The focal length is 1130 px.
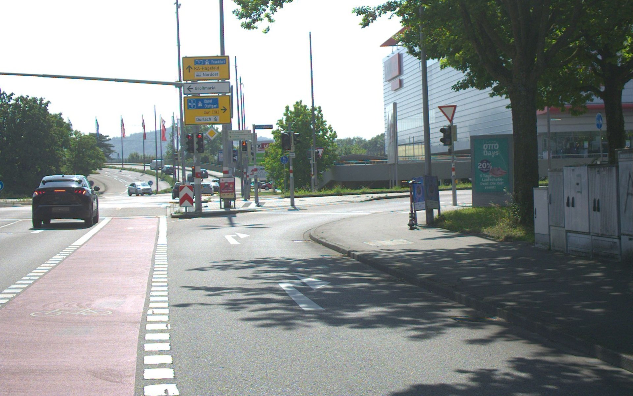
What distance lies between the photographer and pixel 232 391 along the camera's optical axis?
8001 millimetres

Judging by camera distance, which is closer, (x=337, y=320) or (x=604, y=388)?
(x=604, y=388)

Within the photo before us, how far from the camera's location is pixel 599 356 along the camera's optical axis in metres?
9.40

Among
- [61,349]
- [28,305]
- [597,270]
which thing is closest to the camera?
[61,349]

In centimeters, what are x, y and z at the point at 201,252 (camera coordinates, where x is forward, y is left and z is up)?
(2347, 234, -120)

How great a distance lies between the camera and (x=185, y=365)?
9.29m

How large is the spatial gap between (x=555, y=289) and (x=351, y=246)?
10220mm

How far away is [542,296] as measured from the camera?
1322cm

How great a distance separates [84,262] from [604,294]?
10.7 metres

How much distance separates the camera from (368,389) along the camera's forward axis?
8.07 m

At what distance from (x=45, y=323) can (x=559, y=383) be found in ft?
19.0

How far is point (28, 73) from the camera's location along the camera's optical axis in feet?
151

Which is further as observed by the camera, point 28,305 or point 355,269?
point 355,269

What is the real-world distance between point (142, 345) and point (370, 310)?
356 cm

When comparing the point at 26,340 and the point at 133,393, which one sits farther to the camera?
the point at 26,340

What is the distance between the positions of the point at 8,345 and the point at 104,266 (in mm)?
9198

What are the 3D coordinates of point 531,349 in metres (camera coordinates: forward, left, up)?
(9.83, -1.89, -1.34)

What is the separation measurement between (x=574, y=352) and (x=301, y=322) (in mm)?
3157

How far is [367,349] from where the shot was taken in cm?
994

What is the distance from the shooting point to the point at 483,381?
8.34m

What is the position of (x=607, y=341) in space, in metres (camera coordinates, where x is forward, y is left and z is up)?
(9.72, -2.52, -1.26)

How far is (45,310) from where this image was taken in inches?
510

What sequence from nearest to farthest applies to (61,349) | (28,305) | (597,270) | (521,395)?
(521,395), (61,349), (28,305), (597,270)
